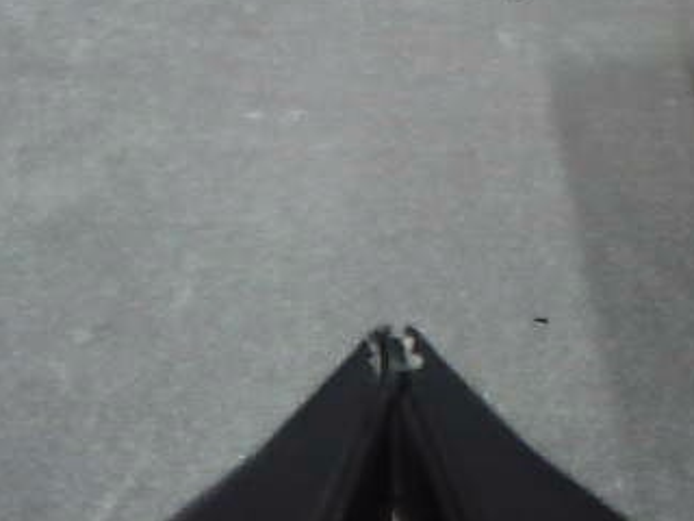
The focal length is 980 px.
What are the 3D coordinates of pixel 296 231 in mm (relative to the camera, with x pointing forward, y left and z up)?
(345, 18, 10)

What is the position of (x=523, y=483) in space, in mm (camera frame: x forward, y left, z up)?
(91, -16, -20)

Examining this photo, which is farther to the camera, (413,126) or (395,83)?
(395,83)

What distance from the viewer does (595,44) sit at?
437mm

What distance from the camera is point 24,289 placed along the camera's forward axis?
330 millimetres

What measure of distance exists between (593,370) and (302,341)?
0.283ft

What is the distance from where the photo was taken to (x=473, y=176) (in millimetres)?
364

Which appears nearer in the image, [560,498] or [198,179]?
[560,498]

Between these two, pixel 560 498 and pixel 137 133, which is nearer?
pixel 560 498

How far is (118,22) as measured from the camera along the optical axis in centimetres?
48.2

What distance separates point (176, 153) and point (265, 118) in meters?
0.041

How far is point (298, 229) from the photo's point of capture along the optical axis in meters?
0.346

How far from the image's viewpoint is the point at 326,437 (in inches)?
3.97

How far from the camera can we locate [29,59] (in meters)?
0.456

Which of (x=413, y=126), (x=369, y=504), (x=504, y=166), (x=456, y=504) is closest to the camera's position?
(x=456, y=504)

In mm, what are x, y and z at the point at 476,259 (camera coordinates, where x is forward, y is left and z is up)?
(327, -43, 0)

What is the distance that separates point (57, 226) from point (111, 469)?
115mm

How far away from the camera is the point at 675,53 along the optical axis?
0.427 meters

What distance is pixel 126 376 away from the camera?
0.297 m

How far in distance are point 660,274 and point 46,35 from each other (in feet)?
1.032

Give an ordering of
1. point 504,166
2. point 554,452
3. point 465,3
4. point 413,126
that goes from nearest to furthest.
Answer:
1. point 554,452
2. point 504,166
3. point 413,126
4. point 465,3

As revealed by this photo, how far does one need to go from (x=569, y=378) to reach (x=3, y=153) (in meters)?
0.240

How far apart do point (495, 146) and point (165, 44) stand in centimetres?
17.5
